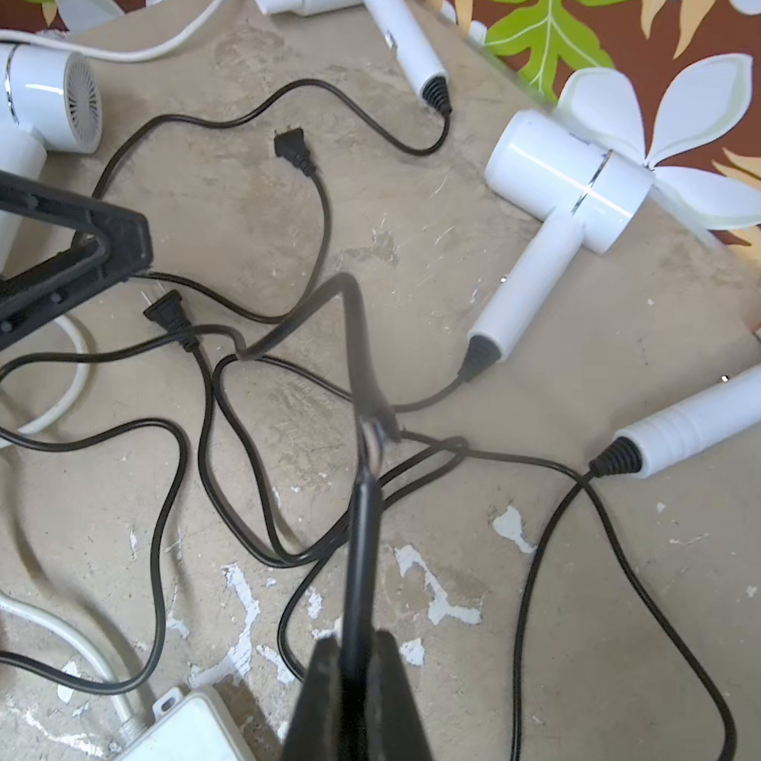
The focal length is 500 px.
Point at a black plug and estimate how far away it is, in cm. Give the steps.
Location: (168, 314)
Endpoints: (158, 299), (194, 349)
Apparent size = √((194 − 158)² + (349 − 299)²) = 62 px
Physical size ≈ 4.1 cm
Distance from the camera = focal length × physical size ÷ apparent size = 500 × 4.1 ÷ 62 = 33.1 cm
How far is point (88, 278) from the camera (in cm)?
15.3
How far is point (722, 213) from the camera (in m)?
0.474
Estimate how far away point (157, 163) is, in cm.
41.9
